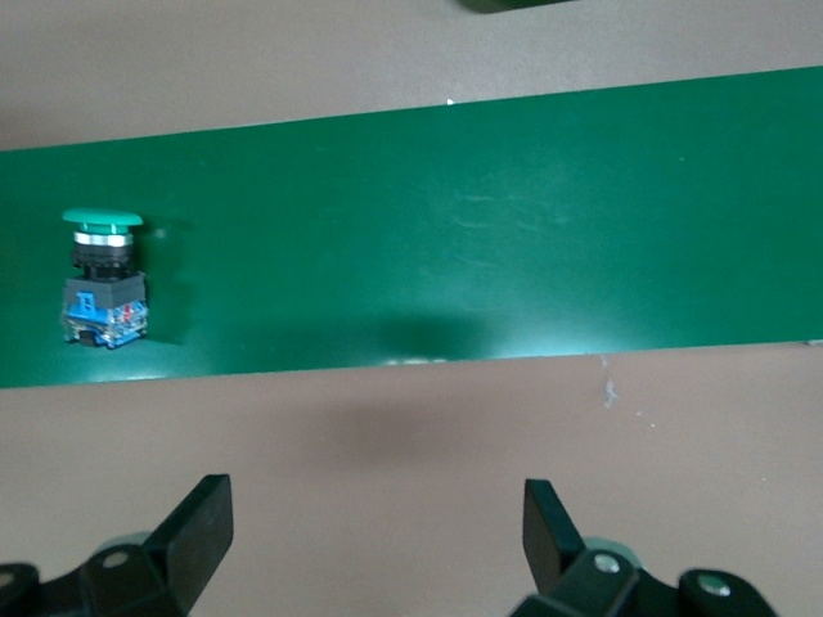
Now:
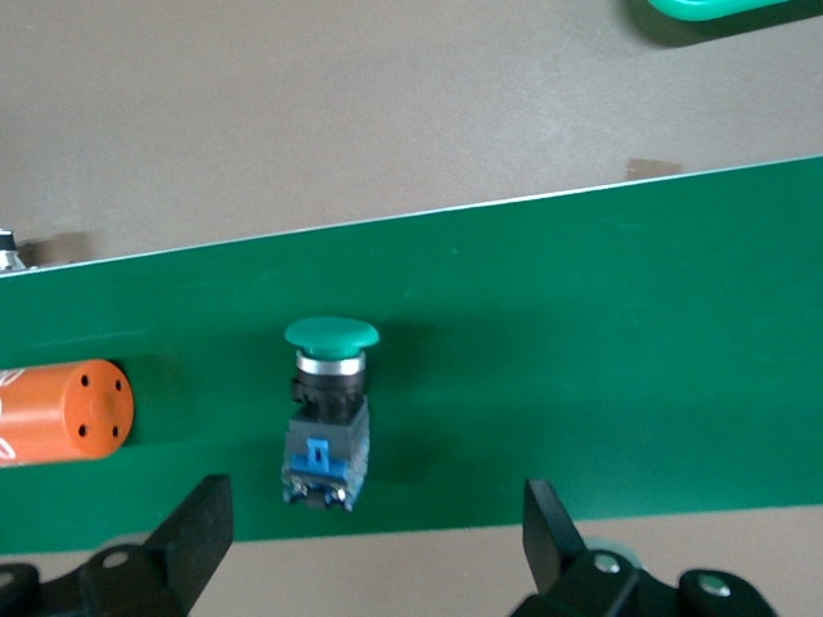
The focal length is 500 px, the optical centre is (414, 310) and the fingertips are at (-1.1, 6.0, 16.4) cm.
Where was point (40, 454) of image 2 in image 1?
out of view
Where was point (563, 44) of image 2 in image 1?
[401, 6]
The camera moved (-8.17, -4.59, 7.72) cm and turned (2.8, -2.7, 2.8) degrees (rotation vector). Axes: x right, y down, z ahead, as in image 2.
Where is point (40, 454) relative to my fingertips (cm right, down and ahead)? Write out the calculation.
Match in image 1: out of view, so can't triangulate
Estimated depth ≈ 21.4 cm
Right of the camera ≈ -16.3 cm
Down from the camera ≈ 6.3 cm
Offset = (right, down, depth) − fingertips = (-16.3, 6.3, 21.4) − (-1.1, 6.0, 16.4) = (-15.2, 0.3, 5.0) cm
Would the fingertips close on that exact spot? no
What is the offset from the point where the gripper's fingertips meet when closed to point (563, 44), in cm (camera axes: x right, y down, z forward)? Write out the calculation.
Match in image 1: (401, 6)
Lens distortion: small
Corrected for the turn = (401, 6) rotated by (-2.8, 2.7, -2.8) degrees = (411, 39)
Disparity in x = 411 − 563 = -152 px
Pixels from centre = 411 − 414 = -3 px
Depth = (focal length × move right − pixels from centre × move ahead) ÷ disparity = (500 × (-8.17) − (-3) × 7.72) ÷ (-152) = (-4085 − (-23.16)) ÷ (-152) = -4061.84 ÷ (-152) = 26.7 cm
Right of the camera ≈ 8.1 cm
Down from the camera ≈ -14.4 cm
Offset = (right, down, depth) − fingertips = (8.1, -14.4, 26.7) − (-1.1, 6.0, 16.4) = (9.2, -20.4, 10.3) cm
Would the fingertips close on that exact spot? no
